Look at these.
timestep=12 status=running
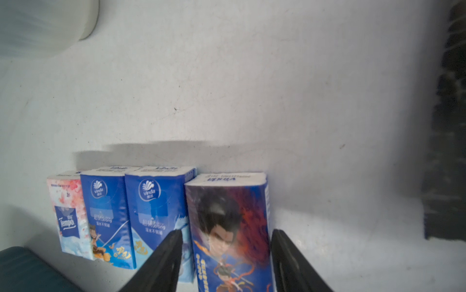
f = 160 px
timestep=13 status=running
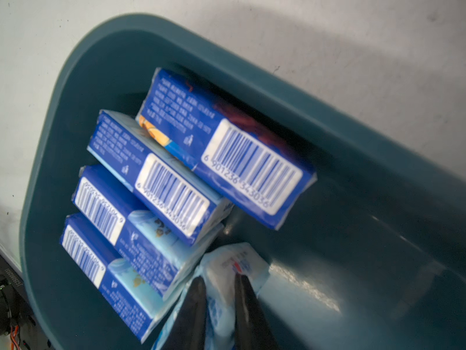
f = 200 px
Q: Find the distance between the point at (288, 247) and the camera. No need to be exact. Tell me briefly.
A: The depth of the point at (288, 247) is 12 centimeters.
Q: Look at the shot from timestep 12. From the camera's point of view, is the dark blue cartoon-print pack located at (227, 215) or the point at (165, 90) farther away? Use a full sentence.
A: Of the pair the point at (165, 90) and the dark blue cartoon-print pack located at (227, 215), the one farther out is the point at (165, 90).
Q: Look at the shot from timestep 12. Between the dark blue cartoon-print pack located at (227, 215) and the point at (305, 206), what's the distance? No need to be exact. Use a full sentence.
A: Measured in 3D, the distance from the dark blue cartoon-print pack located at (227, 215) to the point at (305, 206) is 5 centimeters.
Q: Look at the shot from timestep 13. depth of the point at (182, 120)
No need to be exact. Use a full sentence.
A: The point at (182, 120) lies at roughly 8 centimeters from the camera.
